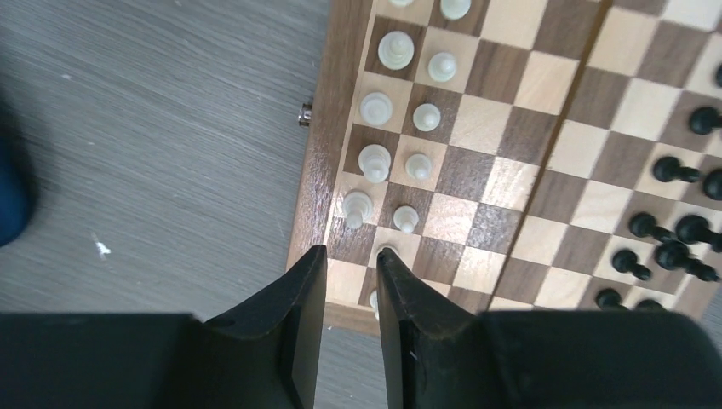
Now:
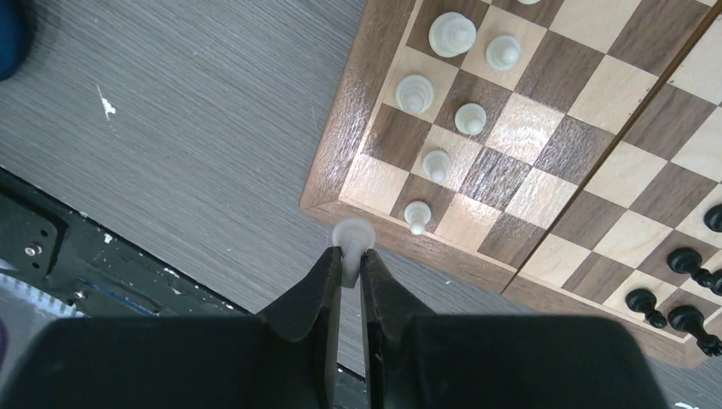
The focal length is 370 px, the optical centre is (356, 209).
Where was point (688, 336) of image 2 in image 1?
hidden
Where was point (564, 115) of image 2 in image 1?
[478, 203]
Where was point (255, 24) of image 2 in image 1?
[222, 167]
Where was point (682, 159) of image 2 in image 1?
[578, 221]
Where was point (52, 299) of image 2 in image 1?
out of view
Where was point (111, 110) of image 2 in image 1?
[106, 251]
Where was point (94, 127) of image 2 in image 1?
[91, 267]
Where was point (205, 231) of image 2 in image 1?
hidden
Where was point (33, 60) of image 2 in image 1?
[36, 221]
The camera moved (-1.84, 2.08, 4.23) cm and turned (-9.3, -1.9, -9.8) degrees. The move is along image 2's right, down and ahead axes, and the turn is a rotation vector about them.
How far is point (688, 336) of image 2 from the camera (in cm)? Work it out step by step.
In image 1: hidden, so can't triangulate
Depth by eye ~ 23.5 cm
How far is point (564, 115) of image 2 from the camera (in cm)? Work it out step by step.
In image 1: (478, 203)
Lens distortion: small
With the camera's turn undone = (478, 203) rotated by (9.3, 1.9, 9.8) degrees = (498, 165)
Shift in x = 498 - 564 = -66 px
Pixels from centre = 498 - 356 = 142 px
Depth = (focal length * move right - pixels from centre * move ahead) / shift = (370 * (-1.84) - 142 * 4.23) / (-66) = (-680.8 - 600.66) / (-66) = -1281.46 / (-66) = 19.4 cm
